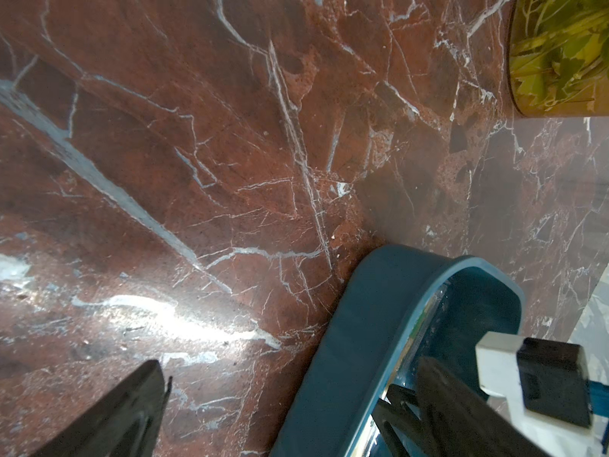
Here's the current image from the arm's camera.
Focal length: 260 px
Estimate the camera's range to the point at (366, 102). Answer in cm. No need to be exact.
17 centimeters
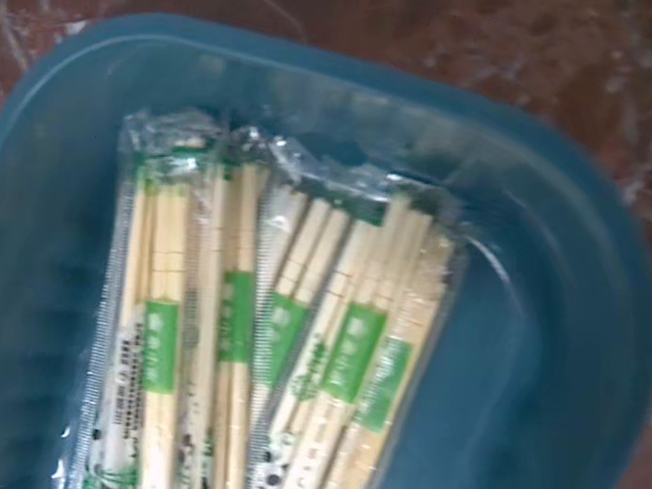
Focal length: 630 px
Estimate the camera's range to the point at (401, 92). Answer in cm. No need to be exact.
14 centimeters
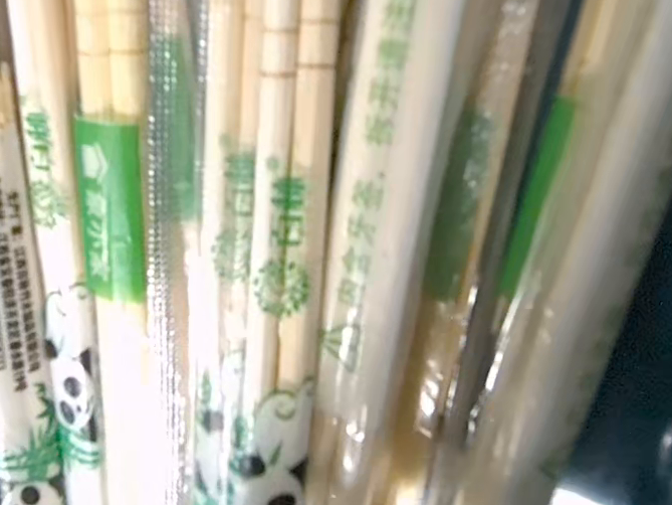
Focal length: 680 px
Estimate the camera's range to the point at (132, 457). Answer in cm. No need to be exact.
12 centimeters
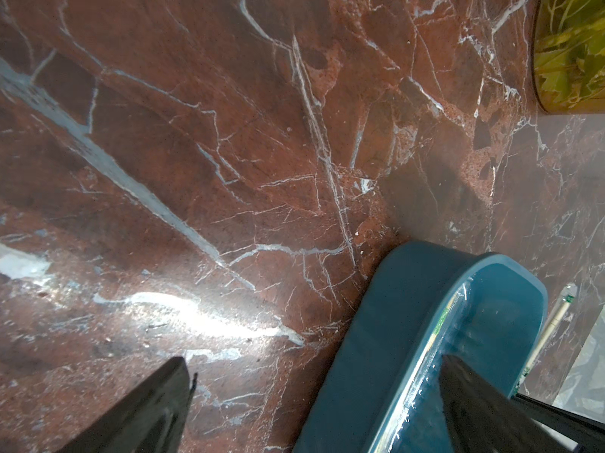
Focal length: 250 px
Estimate the camera's range to the point at (566, 219). Answer in cm. No need to be exact.
33 centimeters
